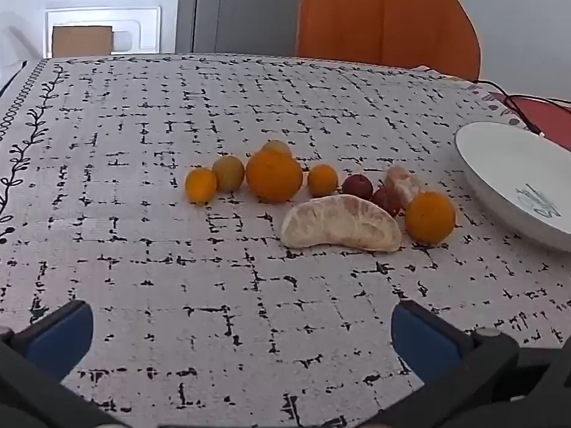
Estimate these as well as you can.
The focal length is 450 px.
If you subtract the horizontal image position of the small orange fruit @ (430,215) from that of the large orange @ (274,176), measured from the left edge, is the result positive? no
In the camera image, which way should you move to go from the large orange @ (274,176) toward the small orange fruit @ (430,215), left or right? right
